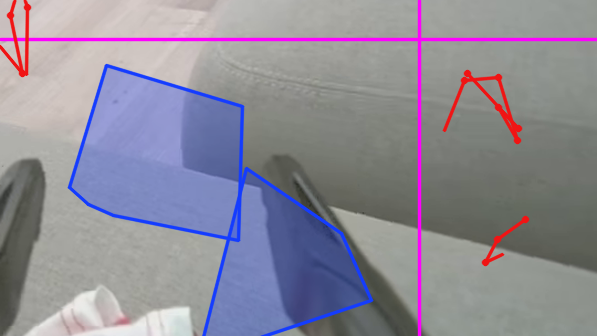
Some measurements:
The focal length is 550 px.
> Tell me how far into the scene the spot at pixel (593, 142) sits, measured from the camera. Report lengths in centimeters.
Maybe 39.3 cm.
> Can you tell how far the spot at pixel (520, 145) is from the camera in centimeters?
Its depth is about 40.4 cm.
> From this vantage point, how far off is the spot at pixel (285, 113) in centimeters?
Close to 44.6 cm.
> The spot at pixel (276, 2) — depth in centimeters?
Roughly 48.3 cm.
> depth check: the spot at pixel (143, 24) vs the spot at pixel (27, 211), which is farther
The spot at pixel (143, 24) lies farther out.
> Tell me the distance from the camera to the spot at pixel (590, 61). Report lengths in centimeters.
Roughly 40.8 cm.
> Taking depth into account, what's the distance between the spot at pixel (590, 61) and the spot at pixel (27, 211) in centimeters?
Looks like 40.1 cm.
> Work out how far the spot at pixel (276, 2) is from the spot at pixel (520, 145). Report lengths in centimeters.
approx 21.8 cm
